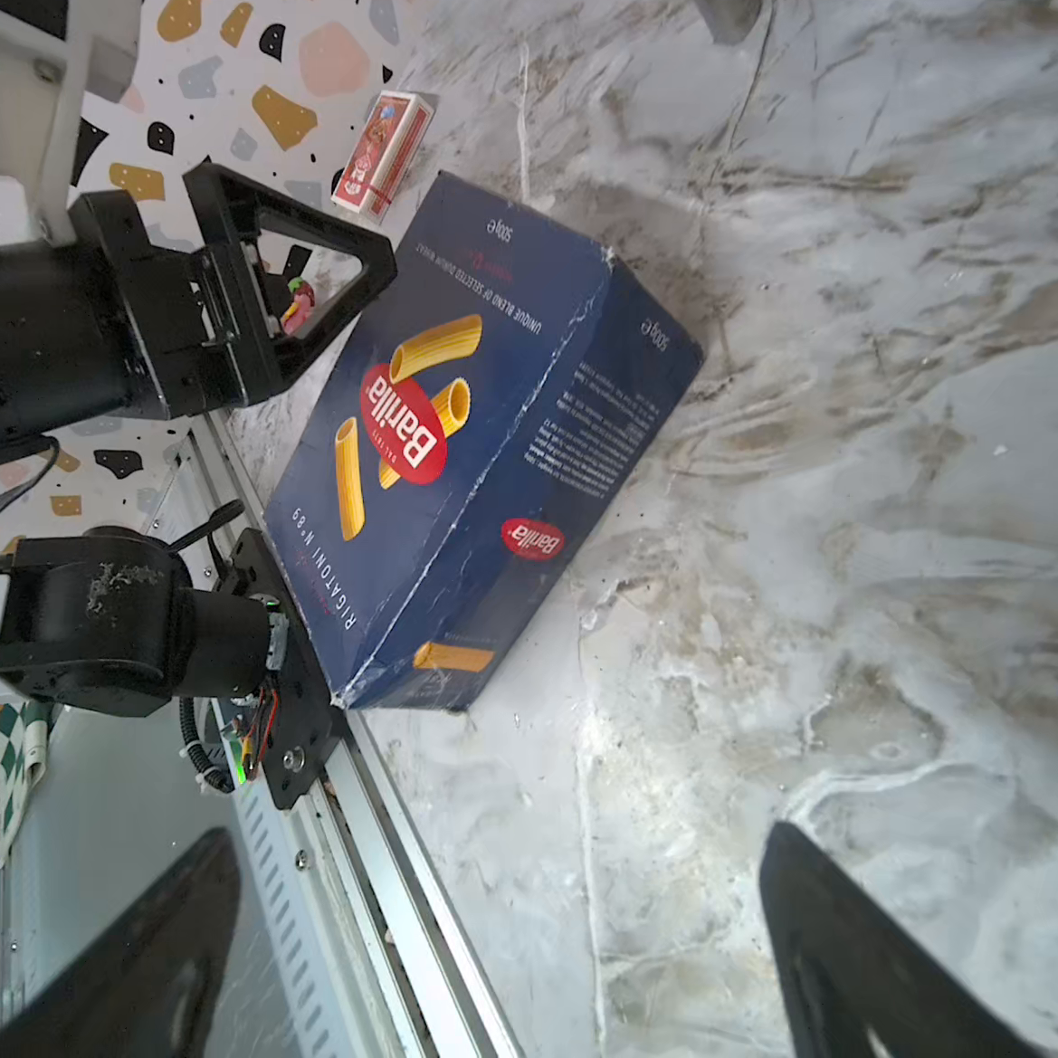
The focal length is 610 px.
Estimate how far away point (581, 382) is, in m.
0.22
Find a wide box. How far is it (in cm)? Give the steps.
Pixel: (516, 369)
Endpoints: (337, 695), (586, 238)
Span in pixels = sqrt((586 - 337)**2 + (695 - 238)**2) = 520 px
Actual span ~ 19.1 cm
Depth = focal length * actual span / span in pixels = 610 * 19.1 / 520 = 22.4 cm
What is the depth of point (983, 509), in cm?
18.3
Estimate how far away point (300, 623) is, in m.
0.40
